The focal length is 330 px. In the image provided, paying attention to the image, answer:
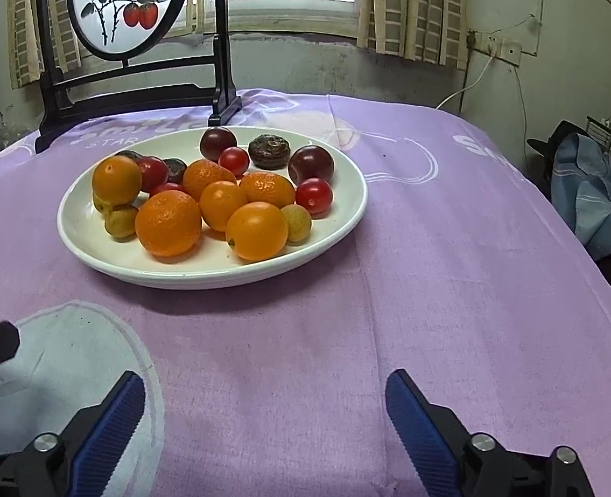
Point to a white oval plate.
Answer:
(339, 218)

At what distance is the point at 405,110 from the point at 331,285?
45.9 cm

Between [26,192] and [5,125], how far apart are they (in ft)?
4.419

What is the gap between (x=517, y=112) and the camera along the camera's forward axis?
98.0cm

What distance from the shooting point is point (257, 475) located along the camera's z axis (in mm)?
116

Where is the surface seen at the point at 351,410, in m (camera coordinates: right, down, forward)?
(0.024, 0.077, 0.145)

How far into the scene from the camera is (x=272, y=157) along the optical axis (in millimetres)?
324

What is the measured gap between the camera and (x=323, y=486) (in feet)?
0.376

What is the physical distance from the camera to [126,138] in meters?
0.406

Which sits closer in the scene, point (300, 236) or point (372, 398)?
point (372, 398)

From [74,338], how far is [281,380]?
0.423ft

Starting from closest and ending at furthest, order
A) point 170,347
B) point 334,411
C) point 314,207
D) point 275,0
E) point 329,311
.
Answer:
point 334,411
point 170,347
point 329,311
point 314,207
point 275,0

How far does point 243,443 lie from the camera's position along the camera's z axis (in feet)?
0.420

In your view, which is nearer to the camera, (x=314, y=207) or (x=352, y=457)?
(x=352, y=457)

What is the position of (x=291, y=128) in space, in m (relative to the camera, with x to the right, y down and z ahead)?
(-0.016, -0.165, 0.433)

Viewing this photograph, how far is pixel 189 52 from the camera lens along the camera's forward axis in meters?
0.955

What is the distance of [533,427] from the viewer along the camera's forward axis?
13.2 cm

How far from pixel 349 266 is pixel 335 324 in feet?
0.173
